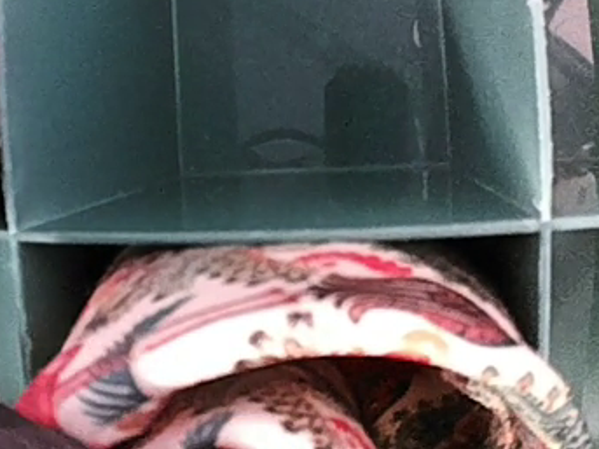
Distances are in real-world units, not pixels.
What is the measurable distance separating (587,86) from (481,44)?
0.164 ft

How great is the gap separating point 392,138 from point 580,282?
5.5cm

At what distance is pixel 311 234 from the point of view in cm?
6.0

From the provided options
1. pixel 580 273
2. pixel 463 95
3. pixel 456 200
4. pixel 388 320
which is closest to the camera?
pixel 388 320

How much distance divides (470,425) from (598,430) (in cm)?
8.9

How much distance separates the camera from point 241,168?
0.129 meters

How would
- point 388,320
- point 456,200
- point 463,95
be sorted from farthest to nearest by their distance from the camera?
point 463,95, point 456,200, point 388,320

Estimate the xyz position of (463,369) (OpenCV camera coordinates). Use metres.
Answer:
(0.014, 0.012, 0.048)

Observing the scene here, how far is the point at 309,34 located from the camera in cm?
12.2

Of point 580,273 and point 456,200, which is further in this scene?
point 580,273

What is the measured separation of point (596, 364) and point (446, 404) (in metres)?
0.079

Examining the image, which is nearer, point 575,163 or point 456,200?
point 456,200

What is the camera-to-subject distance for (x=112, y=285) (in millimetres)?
62

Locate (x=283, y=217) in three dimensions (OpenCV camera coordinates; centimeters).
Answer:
(-0.2, -0.1, 6.9)

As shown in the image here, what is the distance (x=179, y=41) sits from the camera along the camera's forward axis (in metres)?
0.125

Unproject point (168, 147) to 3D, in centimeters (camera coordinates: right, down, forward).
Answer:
(-2.7, -1.6, 12.1)

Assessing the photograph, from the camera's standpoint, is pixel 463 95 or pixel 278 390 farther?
pixel 463 95

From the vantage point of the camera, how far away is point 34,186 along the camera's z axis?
0.218 feet

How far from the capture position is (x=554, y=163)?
0.399 feet

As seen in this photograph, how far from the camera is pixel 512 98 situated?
0.221 feet

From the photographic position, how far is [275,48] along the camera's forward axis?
0.123m

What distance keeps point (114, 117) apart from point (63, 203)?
2.3 centimetres

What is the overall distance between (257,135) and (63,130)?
2.29 inches
